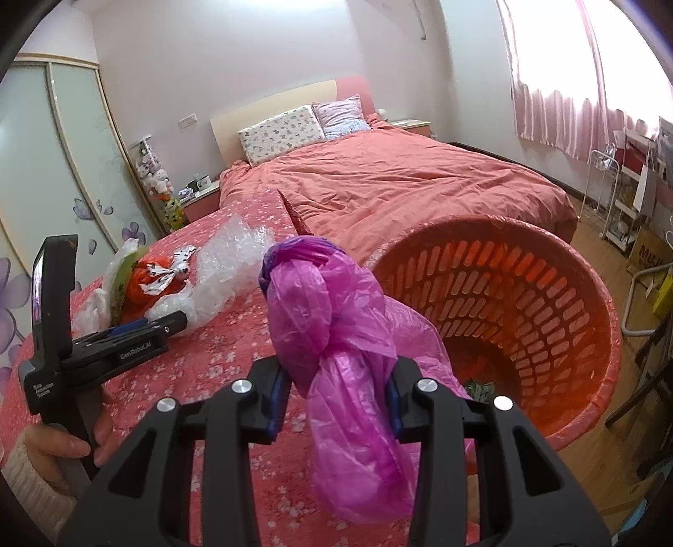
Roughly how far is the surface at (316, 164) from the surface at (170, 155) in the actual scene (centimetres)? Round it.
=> 151 centimetres
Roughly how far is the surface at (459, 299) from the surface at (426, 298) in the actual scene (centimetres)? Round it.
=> 6 centimetres
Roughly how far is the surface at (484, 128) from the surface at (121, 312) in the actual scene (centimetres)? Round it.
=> 313 centimetres
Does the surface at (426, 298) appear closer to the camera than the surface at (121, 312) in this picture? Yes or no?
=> No
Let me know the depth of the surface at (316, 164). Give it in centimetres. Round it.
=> 151 centimetres
